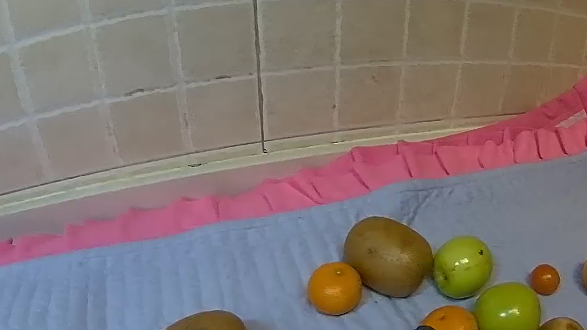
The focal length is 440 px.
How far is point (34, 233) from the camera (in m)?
0.404
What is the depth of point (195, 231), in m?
0.367
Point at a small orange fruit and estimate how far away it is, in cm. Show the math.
Location: (336, 286)
Opposite edges: (307, 288), (361, 288)
Apparent size = 361 − 307 = 54 px
Physical size ≈ 3.8 cm
Distance = focal length × physical size / apparent size = 440 × 3.8 / 54 = 31.0 cm
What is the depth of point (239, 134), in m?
0.465
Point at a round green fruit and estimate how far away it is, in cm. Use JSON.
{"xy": [507, 310], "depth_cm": 26.1}
